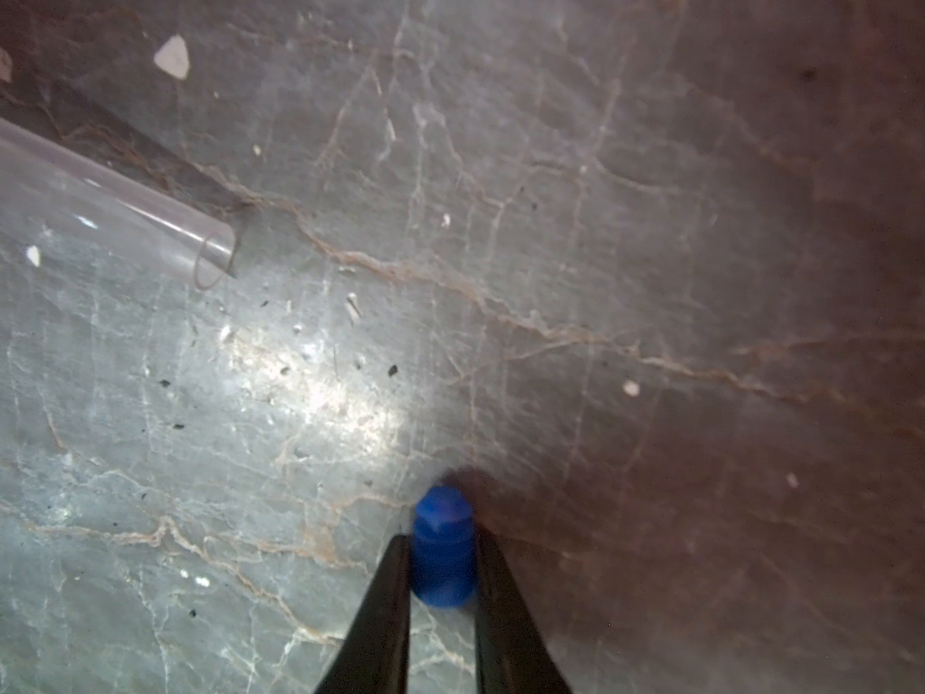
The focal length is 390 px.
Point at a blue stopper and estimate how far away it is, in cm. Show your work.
Location: (441, 576)
Opposite edges: (411, 547), (474, 547)
Size in pixels = 474 - 411 = 63 px
Real size ~ 1.4 cm
Depth = focal length * real size / size in pixels = 390 * 1.4 / 63 = 8.7 cm
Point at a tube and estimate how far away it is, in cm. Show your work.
Location: (91, 203)
Opposite edges: (36, 216), (68, 149)
Size in pixels = sqrt((68 - 36)**2 + (216 - 149)**2) = 74 px
Real size ~ 1.9 cm
Depth = focal length * real size / size in pixels = 390 * 1.9 / 74 = 10.0 cm
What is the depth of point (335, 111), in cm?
8.7
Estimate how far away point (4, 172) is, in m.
0.102
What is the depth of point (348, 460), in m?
0.100
